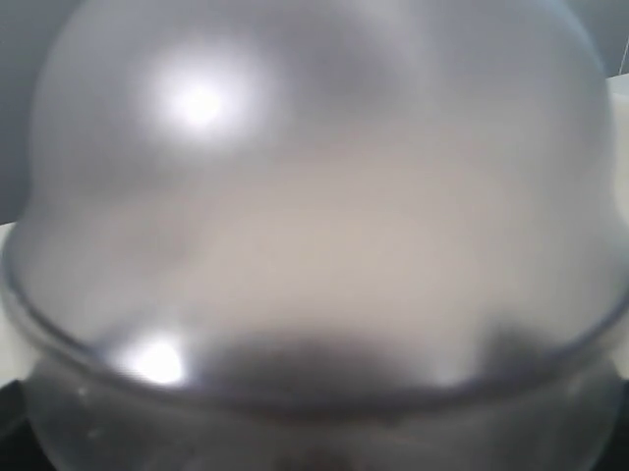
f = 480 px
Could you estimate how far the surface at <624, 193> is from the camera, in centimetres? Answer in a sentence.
From the viewpoint of this photo, the surface at <624, 193> is 49.4 centimetres away.

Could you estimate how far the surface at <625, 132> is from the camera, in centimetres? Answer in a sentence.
From the viewpoint of this photo, the surface at <625, 132> is 64.8 centimetres away.

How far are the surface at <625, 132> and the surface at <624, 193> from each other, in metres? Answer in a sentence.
Taking depth into account, the surface at <625, 132> and the surface at <624, 193> are 0.202 metres apart.

